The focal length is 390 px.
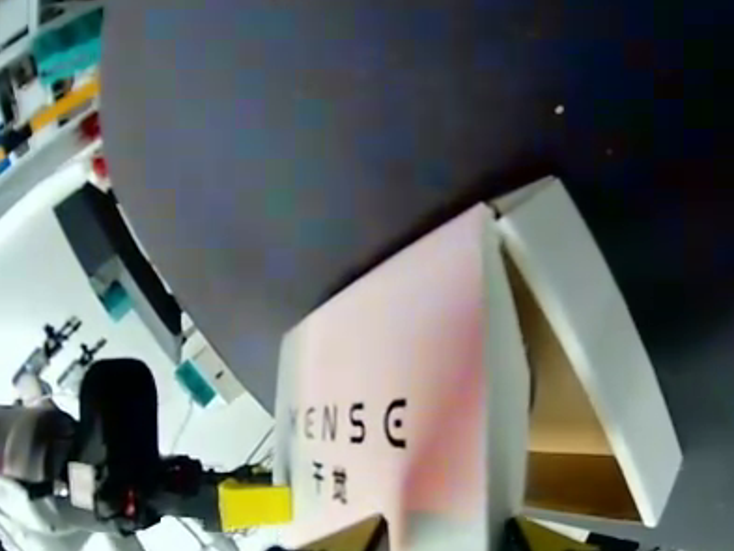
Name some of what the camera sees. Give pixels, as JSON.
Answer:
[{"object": "lid", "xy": [406, 393]}]

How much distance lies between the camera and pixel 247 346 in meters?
0.518

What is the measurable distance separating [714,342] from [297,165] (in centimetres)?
21.4

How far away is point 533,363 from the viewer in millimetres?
168

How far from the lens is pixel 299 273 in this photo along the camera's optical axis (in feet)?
0.929

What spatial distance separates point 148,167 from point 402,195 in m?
0.391

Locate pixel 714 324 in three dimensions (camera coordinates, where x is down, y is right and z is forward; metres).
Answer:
(0.009, 0.115, 0.093)

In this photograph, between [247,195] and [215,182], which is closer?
[247,195]

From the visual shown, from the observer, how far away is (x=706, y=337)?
9.7cm

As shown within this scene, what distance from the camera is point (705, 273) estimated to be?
0.294 ft

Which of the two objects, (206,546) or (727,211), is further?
(206,546)

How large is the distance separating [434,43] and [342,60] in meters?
0.046

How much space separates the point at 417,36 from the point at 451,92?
0.026 metres

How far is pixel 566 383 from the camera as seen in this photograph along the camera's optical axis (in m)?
0.159

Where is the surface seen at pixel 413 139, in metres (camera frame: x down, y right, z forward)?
(-0.056, 0.016, 0.151)

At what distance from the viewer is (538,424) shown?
187 mm

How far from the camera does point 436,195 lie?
0.159 metres

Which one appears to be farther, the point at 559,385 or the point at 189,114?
the point at 189,114
